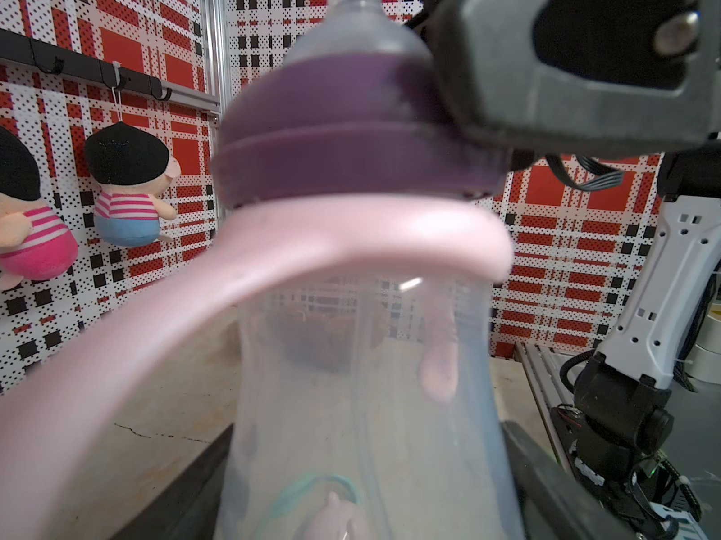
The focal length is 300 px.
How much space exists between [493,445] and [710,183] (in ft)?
1.376

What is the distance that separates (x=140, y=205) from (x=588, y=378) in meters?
0.666

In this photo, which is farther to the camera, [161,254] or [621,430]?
[161,254]

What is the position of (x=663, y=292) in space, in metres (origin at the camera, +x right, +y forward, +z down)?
(0.324, 0.312, 0.022)

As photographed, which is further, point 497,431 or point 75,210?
point 75,210

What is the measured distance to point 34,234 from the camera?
1.186 feet

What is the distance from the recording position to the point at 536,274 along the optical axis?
623mm

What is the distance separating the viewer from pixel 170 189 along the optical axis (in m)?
0.644

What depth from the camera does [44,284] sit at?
47.9 centimetres

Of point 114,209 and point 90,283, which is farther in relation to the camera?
point 90,283

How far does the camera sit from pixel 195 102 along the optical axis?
638 millimetres

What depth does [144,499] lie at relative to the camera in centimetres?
34.2

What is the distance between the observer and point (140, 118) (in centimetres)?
56.6

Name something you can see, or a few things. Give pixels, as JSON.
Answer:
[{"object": "clear bottle", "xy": [354, 374]}]

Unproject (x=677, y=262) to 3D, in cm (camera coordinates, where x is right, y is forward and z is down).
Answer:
(33.5, 30.7, -0.8)

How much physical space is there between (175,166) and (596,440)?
2.302 feet

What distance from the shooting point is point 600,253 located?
1.925ft

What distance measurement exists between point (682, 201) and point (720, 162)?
0.043 meters
